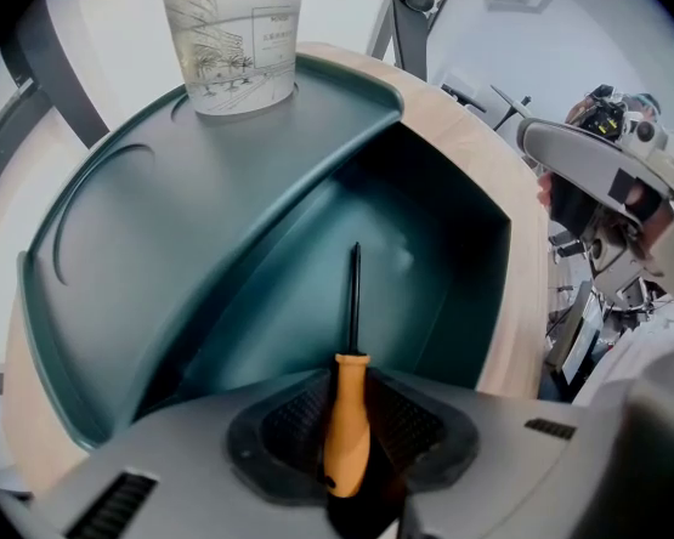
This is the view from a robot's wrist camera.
the surface at (429, 213)–the surface at (462, 342) distance: 110 mm
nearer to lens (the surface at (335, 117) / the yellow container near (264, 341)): not visible
dark green box (x, y): (188, 226)
lens-to-screwdriver distance: 88 mm
